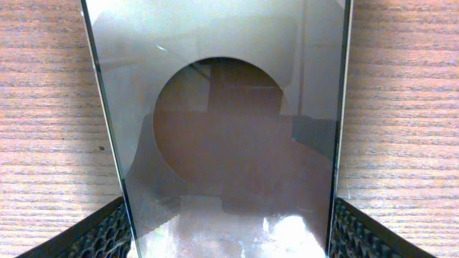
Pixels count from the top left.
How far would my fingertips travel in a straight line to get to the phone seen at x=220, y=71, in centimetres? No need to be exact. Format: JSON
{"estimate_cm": 6}
